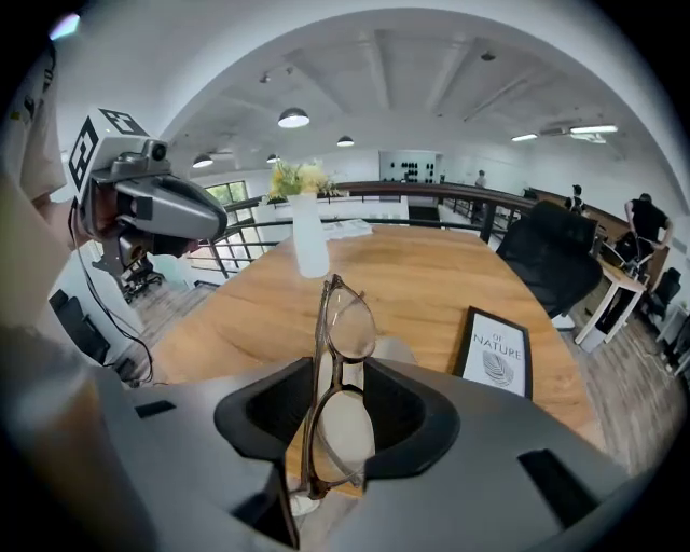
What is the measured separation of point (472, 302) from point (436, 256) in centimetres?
25.6

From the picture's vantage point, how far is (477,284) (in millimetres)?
401

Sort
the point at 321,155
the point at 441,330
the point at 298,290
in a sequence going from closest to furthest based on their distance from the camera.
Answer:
the point at 441,330 → the point at 298,290 → the point at 321,155

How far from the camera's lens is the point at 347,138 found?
4.426 meters

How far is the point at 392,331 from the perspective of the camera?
0.304 meters

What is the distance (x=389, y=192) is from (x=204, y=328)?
1074 millimetres

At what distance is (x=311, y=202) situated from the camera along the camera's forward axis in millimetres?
397

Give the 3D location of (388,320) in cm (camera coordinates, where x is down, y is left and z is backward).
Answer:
(9.1, -9.7, -32.8)

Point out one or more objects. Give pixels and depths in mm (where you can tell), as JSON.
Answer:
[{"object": "case", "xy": [395, 352], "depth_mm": 200}, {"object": "folded glasses", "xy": [341, 425]}]

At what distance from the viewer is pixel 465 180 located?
4852 millimetres

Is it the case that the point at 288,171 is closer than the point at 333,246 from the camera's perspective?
Yes

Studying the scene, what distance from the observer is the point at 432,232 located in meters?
0.779

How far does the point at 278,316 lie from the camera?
0.362 metres

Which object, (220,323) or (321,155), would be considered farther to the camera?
(321,155)

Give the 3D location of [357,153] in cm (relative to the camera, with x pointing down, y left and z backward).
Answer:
(-470.5, -58.0, -532.1)

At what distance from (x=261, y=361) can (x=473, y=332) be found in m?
0.410

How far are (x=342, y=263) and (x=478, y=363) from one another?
0.457 m

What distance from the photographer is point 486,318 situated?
283 millimetres
